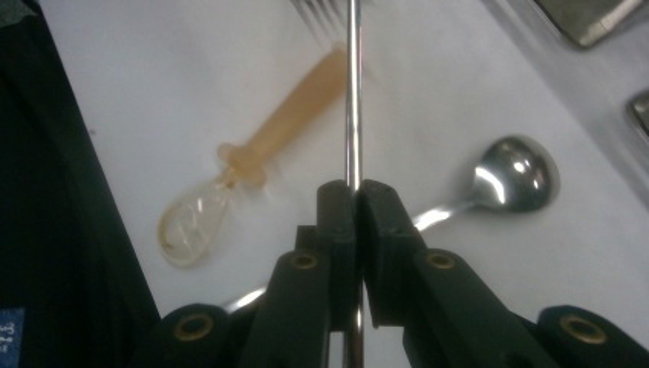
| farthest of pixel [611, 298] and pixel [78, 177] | pixel [78, 177] |
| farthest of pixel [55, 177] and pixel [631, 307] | pixel [55, 177] |
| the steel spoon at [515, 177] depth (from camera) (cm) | 15.6 |
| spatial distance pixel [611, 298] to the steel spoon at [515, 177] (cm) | 6.7 |
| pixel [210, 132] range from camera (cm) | 16.6 |
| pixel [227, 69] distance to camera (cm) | 17.4 |
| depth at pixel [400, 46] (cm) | 17.9 |
